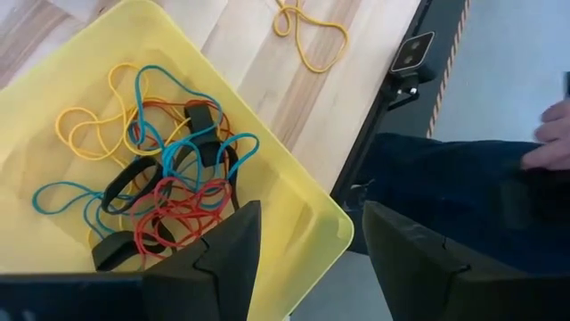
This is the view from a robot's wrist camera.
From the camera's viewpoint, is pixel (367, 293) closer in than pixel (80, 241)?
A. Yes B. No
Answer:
B
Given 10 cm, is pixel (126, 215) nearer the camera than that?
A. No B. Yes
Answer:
A
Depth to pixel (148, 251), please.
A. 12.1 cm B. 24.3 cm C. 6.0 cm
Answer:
B
